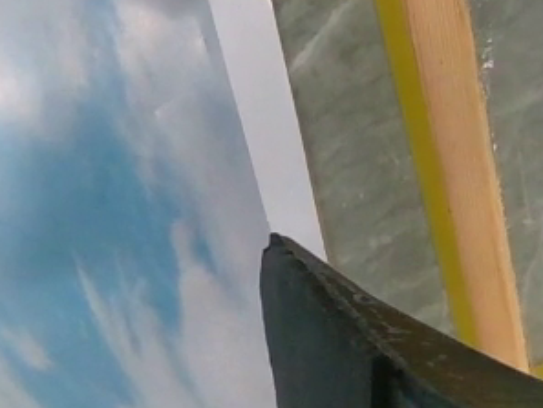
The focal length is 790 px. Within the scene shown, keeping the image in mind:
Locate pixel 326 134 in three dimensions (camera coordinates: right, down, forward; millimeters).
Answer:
(14, -20, 226)

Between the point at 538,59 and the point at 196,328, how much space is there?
126 millimetres

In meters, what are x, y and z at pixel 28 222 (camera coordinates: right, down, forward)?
(-0.067, 0.005, 0.209)

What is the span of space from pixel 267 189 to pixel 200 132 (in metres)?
0.03

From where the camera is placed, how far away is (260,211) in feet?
0.76

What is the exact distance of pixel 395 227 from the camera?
0.835 ft

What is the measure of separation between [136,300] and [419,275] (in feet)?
0.30

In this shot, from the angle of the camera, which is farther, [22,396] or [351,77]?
[22,396]

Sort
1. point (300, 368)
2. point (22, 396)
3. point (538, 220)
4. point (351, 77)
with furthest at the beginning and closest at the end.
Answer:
point (538, 220)
point (22, 396)
point (351, 77)
point (300, 368)

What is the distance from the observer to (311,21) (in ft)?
0.67

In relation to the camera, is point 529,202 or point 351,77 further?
point 529,202

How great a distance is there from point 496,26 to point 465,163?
3.7cm

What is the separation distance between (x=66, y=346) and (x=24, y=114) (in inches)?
3.28

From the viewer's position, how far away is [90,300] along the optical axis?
9.14 inches

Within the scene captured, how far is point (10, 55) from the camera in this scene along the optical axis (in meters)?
0.18

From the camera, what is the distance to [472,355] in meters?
0.10

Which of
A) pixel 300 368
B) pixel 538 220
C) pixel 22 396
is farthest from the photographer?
pixel 538 220

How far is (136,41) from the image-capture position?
18.8cm

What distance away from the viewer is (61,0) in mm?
176

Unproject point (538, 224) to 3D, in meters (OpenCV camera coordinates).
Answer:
(0.083, 0.006, 0.272)

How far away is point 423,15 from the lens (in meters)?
0.19

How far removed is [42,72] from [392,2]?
86 mm
